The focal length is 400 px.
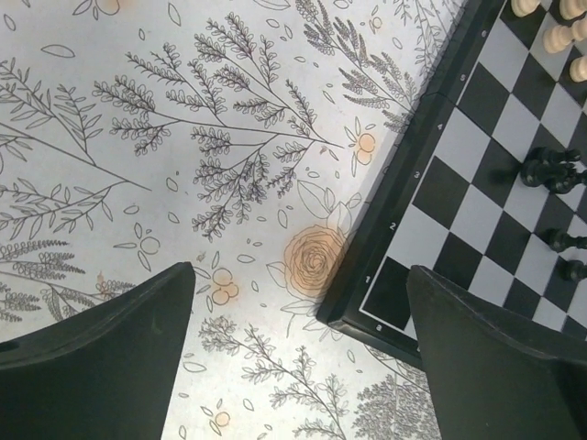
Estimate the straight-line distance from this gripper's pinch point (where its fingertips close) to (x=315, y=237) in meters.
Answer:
0.06

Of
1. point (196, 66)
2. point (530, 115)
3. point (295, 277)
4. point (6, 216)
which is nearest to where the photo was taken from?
point (6, 216)

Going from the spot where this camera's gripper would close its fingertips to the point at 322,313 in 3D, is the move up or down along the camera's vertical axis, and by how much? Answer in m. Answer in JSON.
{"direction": "down", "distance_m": 0.029}

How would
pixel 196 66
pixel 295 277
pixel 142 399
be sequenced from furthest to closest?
pixel 295 277 > pixel 196 66 > pixel 142 399

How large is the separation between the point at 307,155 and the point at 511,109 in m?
0.14

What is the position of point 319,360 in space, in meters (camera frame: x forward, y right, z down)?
(0.216, 0.014, 0.078)

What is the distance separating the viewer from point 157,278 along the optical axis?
12.6 centimetres

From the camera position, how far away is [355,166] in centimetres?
21.8

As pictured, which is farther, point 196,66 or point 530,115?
point 530,115

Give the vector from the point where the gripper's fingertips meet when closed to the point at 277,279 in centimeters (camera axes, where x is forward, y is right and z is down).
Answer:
(5.5, -1.2, 1.0)

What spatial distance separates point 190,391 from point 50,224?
99 mm

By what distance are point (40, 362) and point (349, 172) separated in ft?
0.57

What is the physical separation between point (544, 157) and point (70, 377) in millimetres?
273

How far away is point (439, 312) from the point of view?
0.12 metres

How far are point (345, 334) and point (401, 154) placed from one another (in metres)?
0.10

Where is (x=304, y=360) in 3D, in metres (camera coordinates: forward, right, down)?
(0.213, 0.006, 0.076)

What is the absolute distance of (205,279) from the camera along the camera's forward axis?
19.1 cm

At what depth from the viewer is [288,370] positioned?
209 millimetres

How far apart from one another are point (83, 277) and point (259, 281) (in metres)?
0.08

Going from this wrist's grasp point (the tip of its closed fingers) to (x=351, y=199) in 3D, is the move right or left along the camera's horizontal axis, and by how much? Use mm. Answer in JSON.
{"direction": "right", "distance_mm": 29}

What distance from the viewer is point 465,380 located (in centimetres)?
9.9

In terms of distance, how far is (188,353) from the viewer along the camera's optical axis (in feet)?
0.62

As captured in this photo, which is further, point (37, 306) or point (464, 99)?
point (464, 99)

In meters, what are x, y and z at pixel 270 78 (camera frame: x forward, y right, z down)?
(0.198, -0.012, -0.071)

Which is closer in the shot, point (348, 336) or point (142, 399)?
point (142, 399)

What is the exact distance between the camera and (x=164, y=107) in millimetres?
181

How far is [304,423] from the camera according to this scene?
21.4cm
